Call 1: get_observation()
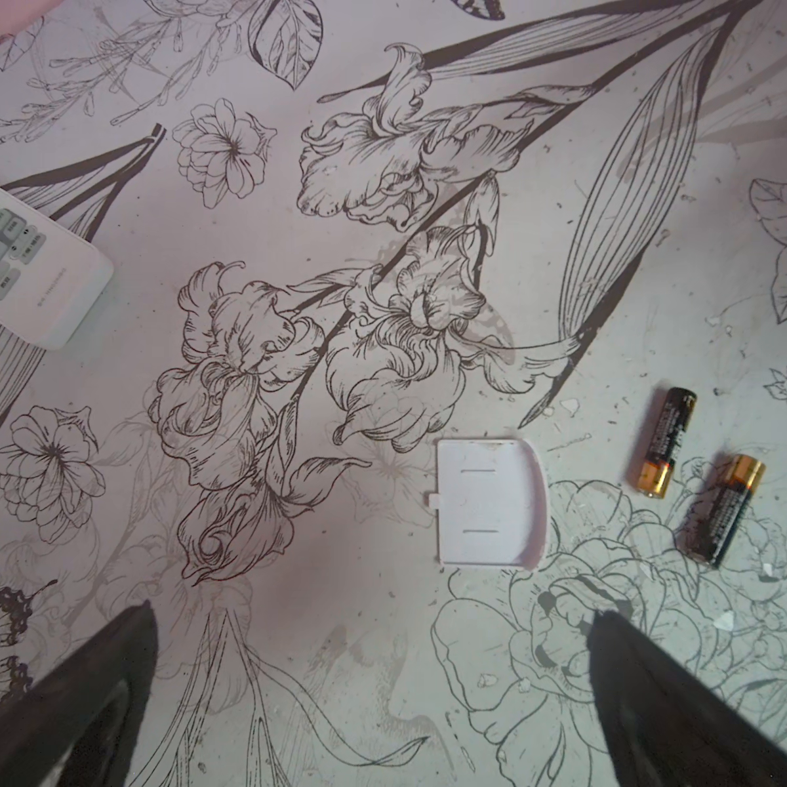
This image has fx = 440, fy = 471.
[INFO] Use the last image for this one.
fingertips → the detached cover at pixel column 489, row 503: 0.104 meters
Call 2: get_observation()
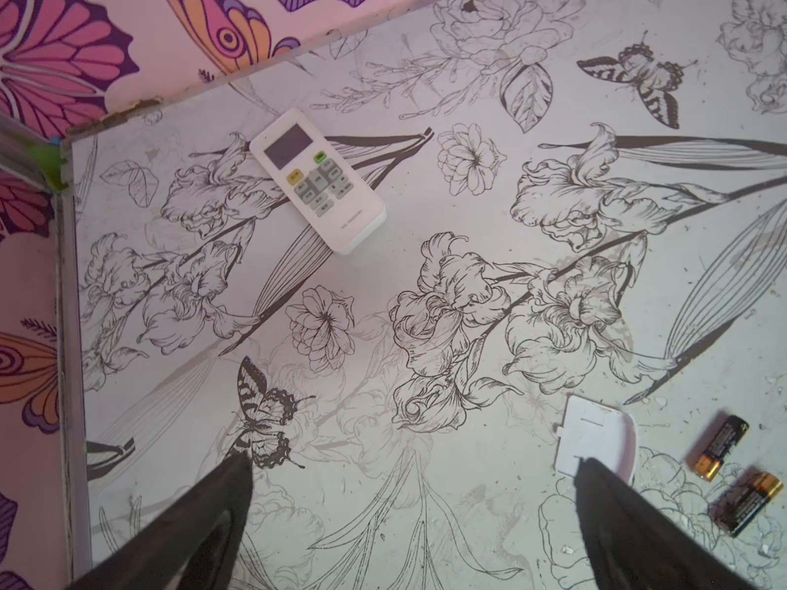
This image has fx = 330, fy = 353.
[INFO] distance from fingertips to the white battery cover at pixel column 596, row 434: 0.181 meters
